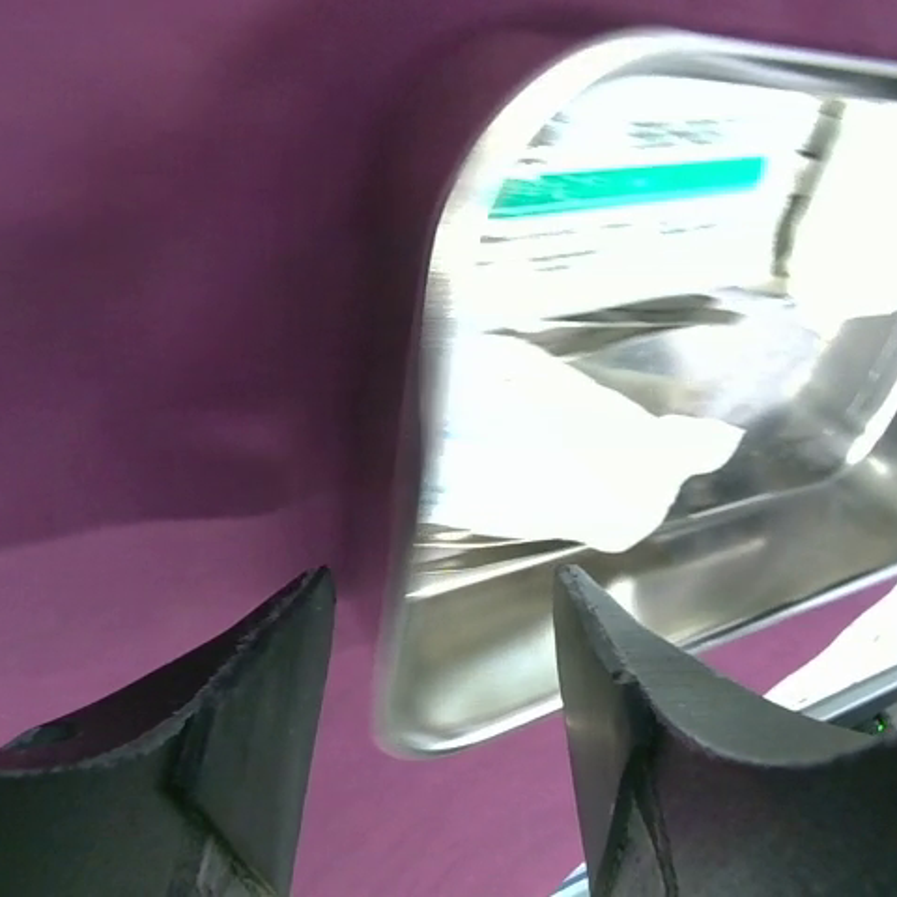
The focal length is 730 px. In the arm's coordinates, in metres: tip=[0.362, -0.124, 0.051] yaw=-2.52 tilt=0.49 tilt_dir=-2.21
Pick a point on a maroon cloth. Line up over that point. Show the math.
Maroon cloth: pixel (142, 322)
Going straight down, the gripper lands at: (380, 471)
Offset right in the image ≈ -0.040 m
Offset up in the image ≈ 0.051 m
Image right, in the arm's axes = (cos(yaw), sin(yaw)) = (cos(-2.52), sin(-2.52)) = (-0.813, -0.582)
Image up, in the arm's axes = (-sin(yaw), cos(yaw)) = (0.582, -0.813)
Move = offset right · image right + offset up · image up = -0.040 · (-0.813, -0.582) + 0.051 · (0.582, -0.813) = (0.062, -0.018) m
Target = tip + move = (0.362, -0.124) + (0.062, -0.018) = (0.424, -0.142) m
Length of the move = √(0.062² + (-0.018)²) = 0.065 m
Lined up already (within 0.02 m)? 0.065 ≥ 0.02, so no
